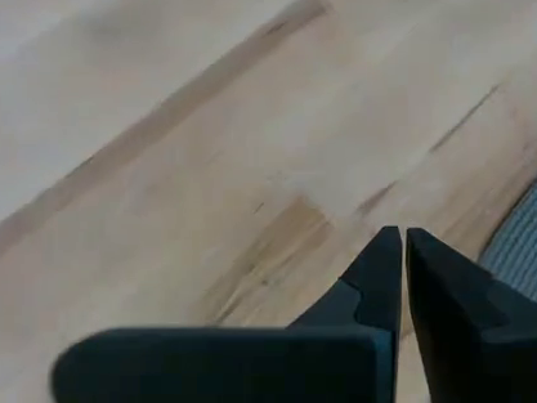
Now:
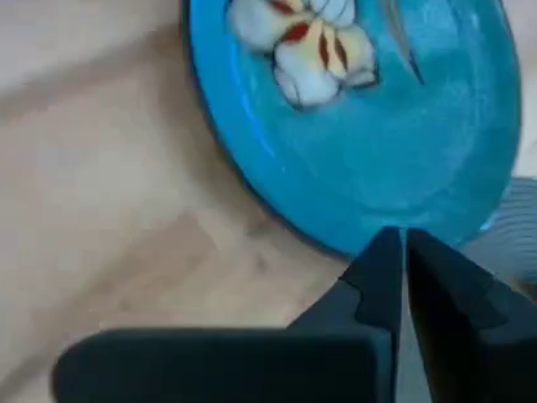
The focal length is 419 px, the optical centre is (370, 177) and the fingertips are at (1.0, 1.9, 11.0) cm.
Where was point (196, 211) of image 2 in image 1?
[309, 195]
